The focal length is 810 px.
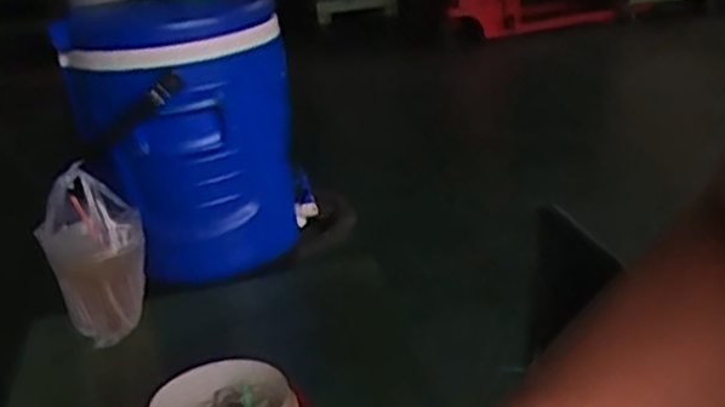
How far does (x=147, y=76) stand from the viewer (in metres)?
1.167

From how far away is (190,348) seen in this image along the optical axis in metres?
1.220

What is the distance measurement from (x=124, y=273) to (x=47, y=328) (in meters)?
0.116

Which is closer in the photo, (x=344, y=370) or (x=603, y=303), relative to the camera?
(x=603, y=303)

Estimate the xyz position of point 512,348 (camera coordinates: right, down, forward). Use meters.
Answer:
(0.397, 0.384, 2.133)

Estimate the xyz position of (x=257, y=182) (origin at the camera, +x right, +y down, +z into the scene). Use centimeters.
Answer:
(-16.2, -3.3, 124.5)

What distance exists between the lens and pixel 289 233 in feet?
4.517

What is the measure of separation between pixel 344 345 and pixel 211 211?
67.9 cm

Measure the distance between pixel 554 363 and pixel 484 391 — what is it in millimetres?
1775

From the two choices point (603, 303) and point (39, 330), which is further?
point (39, 330)

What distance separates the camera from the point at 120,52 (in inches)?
40.88

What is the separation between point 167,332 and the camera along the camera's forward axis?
45.79 inches

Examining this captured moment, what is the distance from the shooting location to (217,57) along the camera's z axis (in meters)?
1.139

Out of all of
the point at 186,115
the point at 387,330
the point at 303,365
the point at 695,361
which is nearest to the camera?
the point at 695,361

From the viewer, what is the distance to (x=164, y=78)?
1.174 metres

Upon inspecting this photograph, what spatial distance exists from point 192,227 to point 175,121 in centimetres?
15.5

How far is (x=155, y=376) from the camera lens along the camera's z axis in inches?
46.13

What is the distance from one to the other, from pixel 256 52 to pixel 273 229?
29.1 cm

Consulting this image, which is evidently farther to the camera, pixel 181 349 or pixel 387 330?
pixel 387 330

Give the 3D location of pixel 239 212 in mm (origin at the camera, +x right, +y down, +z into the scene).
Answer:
(-185, 14, 1213)

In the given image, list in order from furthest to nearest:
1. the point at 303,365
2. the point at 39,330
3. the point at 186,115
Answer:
1. the point at 303,365
2. the point at 186,115
3. the point at 39,330

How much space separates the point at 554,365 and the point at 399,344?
1.612 metres

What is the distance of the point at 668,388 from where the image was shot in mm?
312
